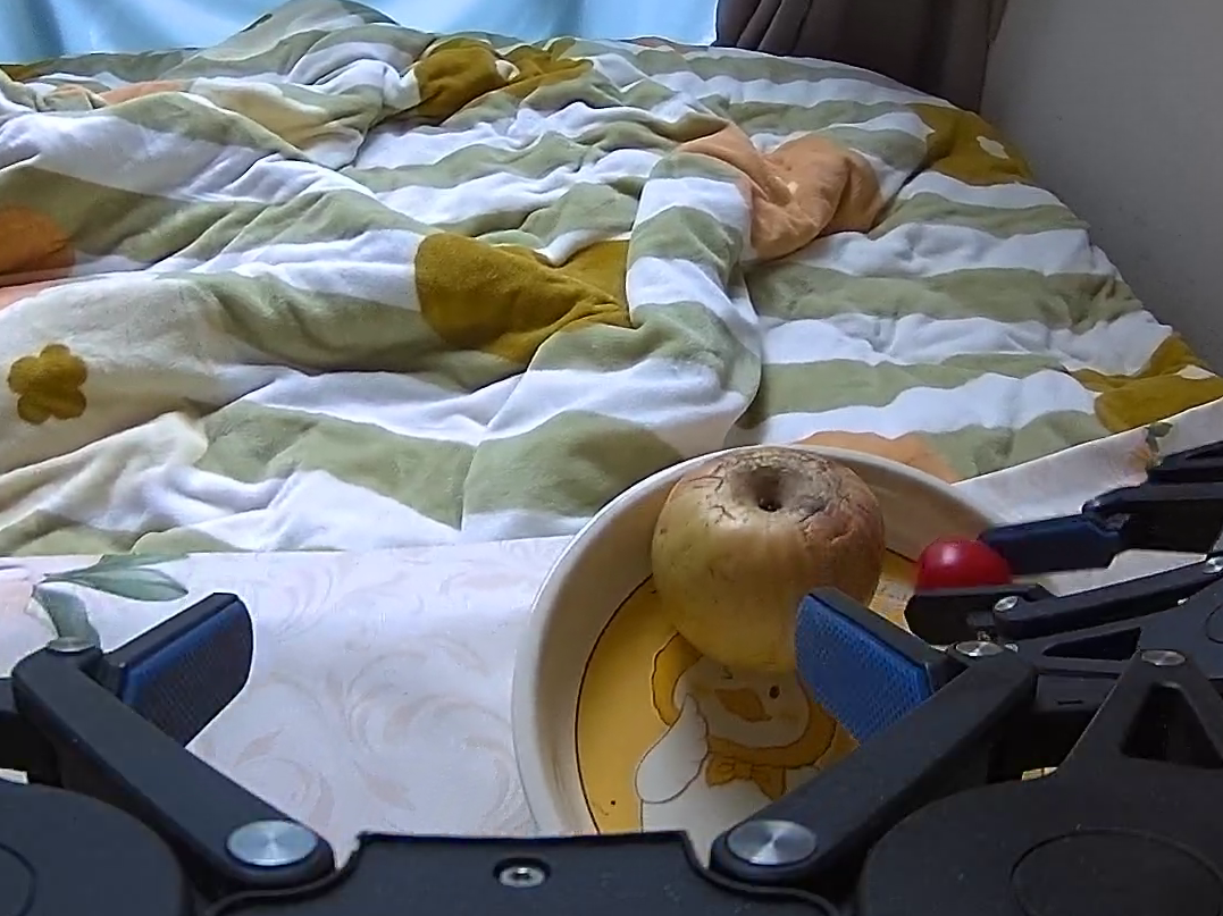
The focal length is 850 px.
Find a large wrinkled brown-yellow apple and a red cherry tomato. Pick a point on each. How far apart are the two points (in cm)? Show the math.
Large wrinkled brown-yellow apple: pixel (759, 528), depth ~ 22.7 cm
Red cherry tomato: pixel (954, 559), depth ~ 23.1 cm
Offset across the image ~ 6.7 cm
Depth offset = 23.1 - 22.7 = 0.4 cm
Total distance = sqrt(offset across the image**2 + depth offset**2) = sqrt(6.7**2 + 0.4**2) = 6.7 cm
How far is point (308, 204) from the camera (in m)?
0.72
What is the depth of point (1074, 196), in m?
1.00
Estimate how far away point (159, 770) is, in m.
0.07
